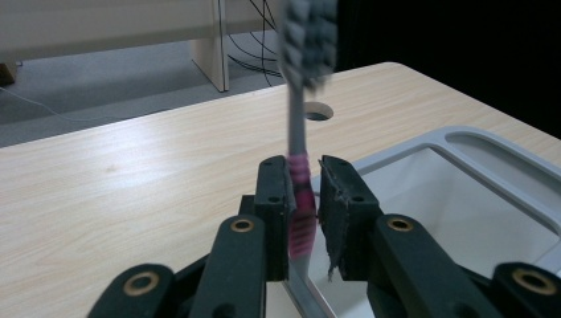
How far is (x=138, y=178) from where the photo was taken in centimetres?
27.5

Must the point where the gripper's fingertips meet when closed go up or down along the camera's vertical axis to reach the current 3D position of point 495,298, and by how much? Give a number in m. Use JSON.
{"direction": "down", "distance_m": 0.020}

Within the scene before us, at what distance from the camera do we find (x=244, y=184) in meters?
0.278

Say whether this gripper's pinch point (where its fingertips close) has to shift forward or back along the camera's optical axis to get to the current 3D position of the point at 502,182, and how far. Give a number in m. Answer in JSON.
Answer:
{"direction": "forward", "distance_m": 0.023}

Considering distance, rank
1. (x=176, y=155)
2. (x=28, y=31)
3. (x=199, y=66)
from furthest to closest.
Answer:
(x=199, y=66)
(x=28, y=31)
(x=176, y=155)

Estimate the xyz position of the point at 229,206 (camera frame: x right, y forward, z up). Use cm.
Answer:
(-4.6, 25.7, -4.2)

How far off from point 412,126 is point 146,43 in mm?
1297

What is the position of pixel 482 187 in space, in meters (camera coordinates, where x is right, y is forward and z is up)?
(0.103, 0.146, -0.014)

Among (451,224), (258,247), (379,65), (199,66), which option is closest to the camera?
(258,247)

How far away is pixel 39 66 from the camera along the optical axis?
1753 millimetres

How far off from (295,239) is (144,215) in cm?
19.2

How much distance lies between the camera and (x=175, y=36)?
1331 mm

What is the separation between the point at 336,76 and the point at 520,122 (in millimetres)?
270

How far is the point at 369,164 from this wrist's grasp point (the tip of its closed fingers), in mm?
44

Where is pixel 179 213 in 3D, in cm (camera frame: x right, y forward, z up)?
(-8.7, 24.6, -4.7)

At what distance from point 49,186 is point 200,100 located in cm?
139.1

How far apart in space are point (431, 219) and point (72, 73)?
2123mm

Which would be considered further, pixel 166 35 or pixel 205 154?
pixel 166 35

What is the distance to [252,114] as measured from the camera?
37.5 cm

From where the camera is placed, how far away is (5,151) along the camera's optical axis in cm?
28.8

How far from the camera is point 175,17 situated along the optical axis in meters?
1.281

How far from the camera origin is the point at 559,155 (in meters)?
0.349

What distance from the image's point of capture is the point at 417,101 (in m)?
0.432

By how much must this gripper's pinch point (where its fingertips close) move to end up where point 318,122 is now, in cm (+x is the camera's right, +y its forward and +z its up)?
(3.9, 25.8, 5.5)

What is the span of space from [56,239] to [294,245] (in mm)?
219

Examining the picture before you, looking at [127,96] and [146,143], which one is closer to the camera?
[146,143]

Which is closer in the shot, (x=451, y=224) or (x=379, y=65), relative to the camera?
(x=451, y=224)
